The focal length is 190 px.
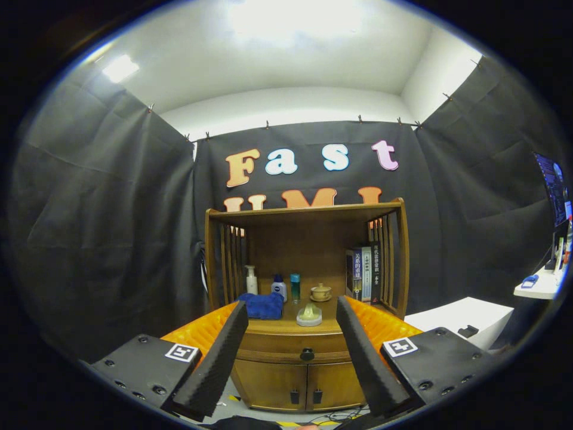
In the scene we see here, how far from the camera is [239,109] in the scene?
6.270 ft

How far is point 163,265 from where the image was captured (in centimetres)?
98.4

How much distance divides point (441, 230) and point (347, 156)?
3.274 feet

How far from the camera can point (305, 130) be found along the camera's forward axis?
1459mm

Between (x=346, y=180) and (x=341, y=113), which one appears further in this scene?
(x=341, y=113)

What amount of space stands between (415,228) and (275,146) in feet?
4.233

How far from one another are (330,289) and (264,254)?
35.7 centimetres

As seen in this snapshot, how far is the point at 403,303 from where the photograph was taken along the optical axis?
41.3 cm

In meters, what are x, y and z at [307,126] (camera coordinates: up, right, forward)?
(0.864, 0.171, 1.466)

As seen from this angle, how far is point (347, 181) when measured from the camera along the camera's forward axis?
131.7cm

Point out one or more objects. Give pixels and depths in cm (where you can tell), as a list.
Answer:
- dark round knob (307, 355)
- small lidded pot (320, 292): 73.8 cm
- countertop (285, 325): 52.3 cm
- white table (461, 316)
- folded blue cloth (261, 304): 61.1 cm
- dish (309, 315): 53.3 cm

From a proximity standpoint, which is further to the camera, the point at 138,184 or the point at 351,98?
the point at 351,98

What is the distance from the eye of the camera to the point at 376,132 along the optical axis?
4.529ft

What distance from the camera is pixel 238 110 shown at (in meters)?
1.907

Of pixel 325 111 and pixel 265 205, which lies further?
pixel 325 111

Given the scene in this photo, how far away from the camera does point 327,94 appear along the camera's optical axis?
188.4 cm

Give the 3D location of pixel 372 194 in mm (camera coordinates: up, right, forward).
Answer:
(171, 617, 1276)

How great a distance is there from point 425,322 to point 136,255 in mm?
1463
